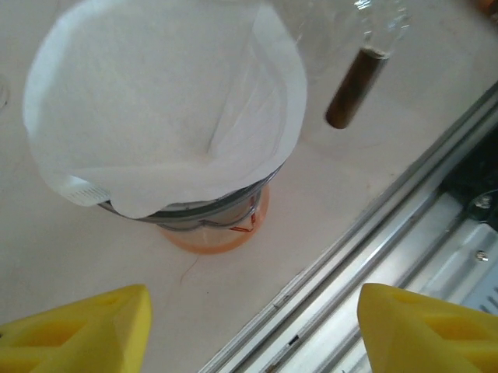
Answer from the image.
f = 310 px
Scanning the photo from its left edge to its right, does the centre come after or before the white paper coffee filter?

after

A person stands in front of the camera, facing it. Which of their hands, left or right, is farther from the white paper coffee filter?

left

